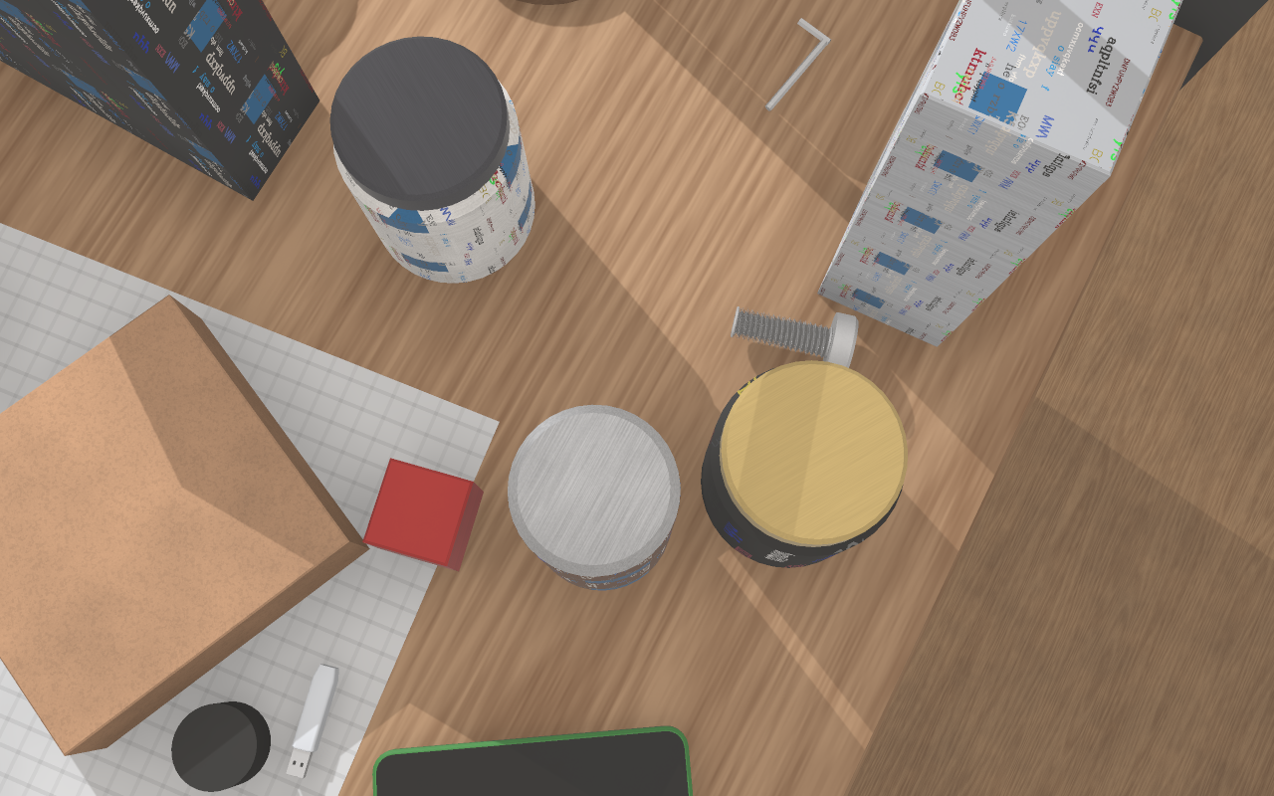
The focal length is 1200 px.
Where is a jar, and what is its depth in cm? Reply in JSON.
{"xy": [434, 157], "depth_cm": 49.1}
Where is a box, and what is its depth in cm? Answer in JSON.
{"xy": [994, 153], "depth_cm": 39.3}
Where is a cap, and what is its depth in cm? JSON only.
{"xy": [220, 745], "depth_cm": 53.0}
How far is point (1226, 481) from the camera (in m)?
1.213
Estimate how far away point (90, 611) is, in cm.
52.0
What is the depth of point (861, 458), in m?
0.478
